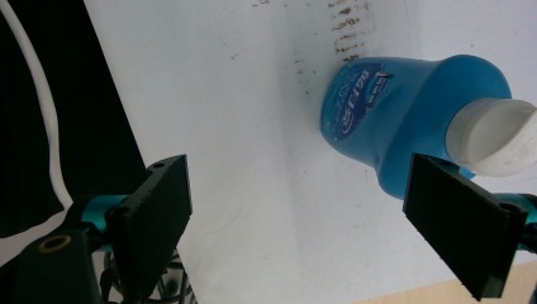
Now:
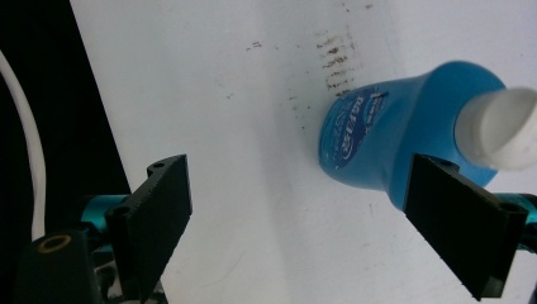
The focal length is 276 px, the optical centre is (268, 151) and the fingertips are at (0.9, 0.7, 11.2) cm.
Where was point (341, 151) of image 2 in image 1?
[341, 124]
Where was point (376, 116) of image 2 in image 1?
[378, 97]
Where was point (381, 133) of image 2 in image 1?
[380, 118]
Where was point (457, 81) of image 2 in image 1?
[461, 79]
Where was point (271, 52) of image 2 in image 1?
[279, 10]
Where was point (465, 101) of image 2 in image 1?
[464, 104]
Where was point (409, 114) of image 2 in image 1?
[408, 105]
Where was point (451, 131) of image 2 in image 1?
[443, 132]
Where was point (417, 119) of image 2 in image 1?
[414, 113]
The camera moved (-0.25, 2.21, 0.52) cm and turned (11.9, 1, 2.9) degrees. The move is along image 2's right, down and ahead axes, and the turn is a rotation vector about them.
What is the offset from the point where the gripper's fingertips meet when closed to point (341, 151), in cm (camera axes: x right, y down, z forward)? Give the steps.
In image 1: (341, 124)
Lens distortion: small
Corrected for the turn = (341, 124) rotated by (-11.9, -1, -2.9) degrees = (336, 178)
Parallax in y = 178 - 151 = 27 px
Pixels from centre = 178 - 151 = 27 px
Depth = (focal length · move down - pixels from centre · move ahead) / parallax = (276 · 2.21 - 27 · 0.52) / 27 = (609.96 - 14.04) / 27 = 595.92 / 27 = 22.1 cm
Right of the camera = (x - centre x) · depth / focal length = (341 - 268) · 22.1 / 276 = 5.8 cm
Down from the camera = (y - centre y) · depth / focal length = (151 - 151) · 22.1 / 276 = 0.0 cm
Offset = (right, down, depth) - fingertips = (5.8, 0.0, 22.1) - (0.9, 0.7, 11.2) = (4.9, -0.7, 10.9) cm
If I closed now, would that point be between the fingertips? no
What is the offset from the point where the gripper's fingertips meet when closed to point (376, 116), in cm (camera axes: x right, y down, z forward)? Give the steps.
In image 1: (378, 97)
Lens distortion: small
Corrected for the turn = (378, 97) rotated by (-11.9, -1, -2.9) degrees = (369, 150)
Parallax in y = 150 - 116 = 34 px
Pixels from centre = 150 - 151 = -1 px
Depth = (focal length · move down - pixels from centre · move ahead) / parallax = (276 · 2.21 - (-1) · 0.52) / 34 = (609.96 - (-0.52)) / 34 = 610.48 / 34 = 18.0 cm
Right of the camera = (x - centre x) · depth / focal length = (376 - 268) · 18.0 / 276 = 7.0 cm
Down from the camera = (y - centre y) · depth / focal length = (116 - 151) · 18.0 / 276 = -2.3 cm
Offset = (right, down, depth) - fingertips = (7.0, -2.3, 18.0) - (0.9, 0.7, 11.2) = (6.1, -3.0, 6.8) cm
If I closed now, would that point be between the fingertips? no
